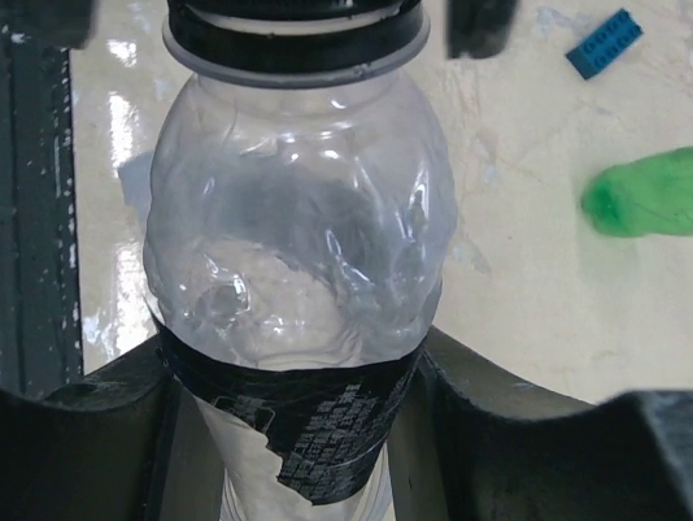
whats closer to the camera the blue brick at x=606, y=43 or the green bottle
the green bottle
For a two-finger grasp, how wide is the blue brick at x=606, y=43? No need to be exact.
0.03 m
Next: overall length of the blue brick at x=606, y=43. No need to be exact.
0.07 m
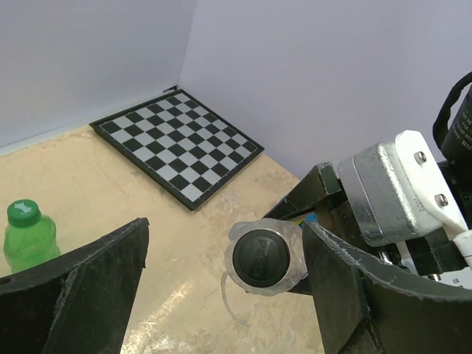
whats closer to the camera the green bottle or the black cap at x=261, y=254
the black cap
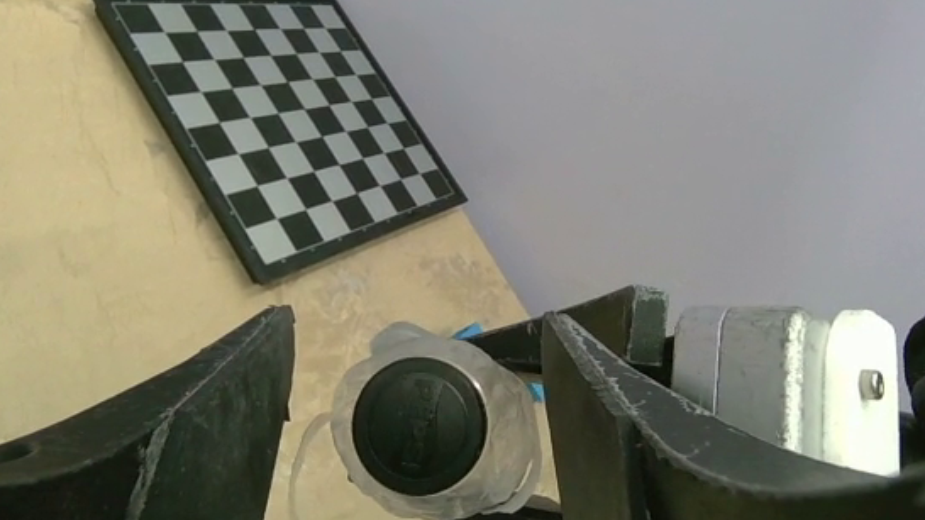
whats closer to the camera the black cap at x=417, y=419 or the chessboard
the black cap
